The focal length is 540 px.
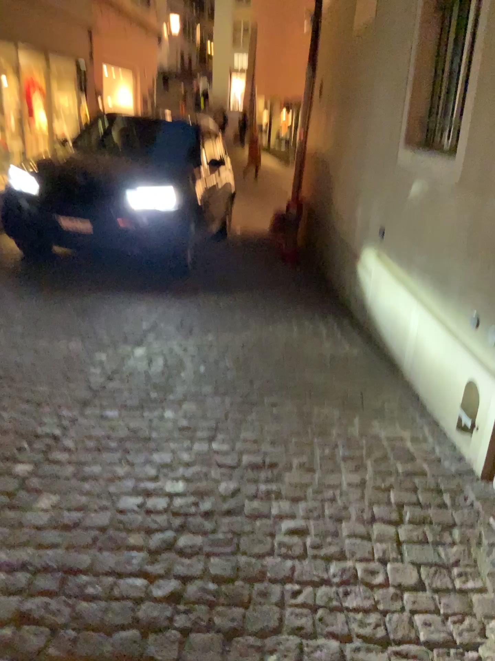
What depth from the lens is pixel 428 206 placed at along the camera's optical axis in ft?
10.1

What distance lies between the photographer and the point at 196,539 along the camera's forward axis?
1.90m

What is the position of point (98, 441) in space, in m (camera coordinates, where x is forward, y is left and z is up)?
(2.58, 0.70, -0.56)

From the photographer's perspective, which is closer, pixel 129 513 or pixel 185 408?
pixel 129 513

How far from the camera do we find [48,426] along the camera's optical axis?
106 inches

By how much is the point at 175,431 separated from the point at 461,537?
137cm

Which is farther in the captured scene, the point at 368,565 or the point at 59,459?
the point at 59,459

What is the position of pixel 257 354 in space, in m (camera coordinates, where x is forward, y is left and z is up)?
(3.73, -0.08, -0.21)

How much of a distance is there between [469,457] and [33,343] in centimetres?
283

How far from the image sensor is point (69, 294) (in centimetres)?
500

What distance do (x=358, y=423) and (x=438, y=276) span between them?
87 cm

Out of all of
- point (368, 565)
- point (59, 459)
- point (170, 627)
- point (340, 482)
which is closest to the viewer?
point (170, 627)

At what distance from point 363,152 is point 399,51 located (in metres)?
0.92

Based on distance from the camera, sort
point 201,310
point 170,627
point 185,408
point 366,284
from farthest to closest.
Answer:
point 201,310 → point 366,284 → point 185,408 → point 170,627

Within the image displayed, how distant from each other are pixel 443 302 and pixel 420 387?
1.81ft

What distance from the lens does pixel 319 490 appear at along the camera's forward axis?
7.18ft

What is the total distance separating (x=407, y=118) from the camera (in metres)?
3.76

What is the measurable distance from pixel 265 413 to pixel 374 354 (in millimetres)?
1228

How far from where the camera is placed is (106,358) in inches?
141

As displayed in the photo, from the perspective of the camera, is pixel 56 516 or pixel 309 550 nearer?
pixel 309 550

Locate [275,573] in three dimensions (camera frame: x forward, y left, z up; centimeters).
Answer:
(175, -9, -80)

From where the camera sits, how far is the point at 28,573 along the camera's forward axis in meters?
1.76

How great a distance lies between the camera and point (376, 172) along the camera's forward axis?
14.2 feet
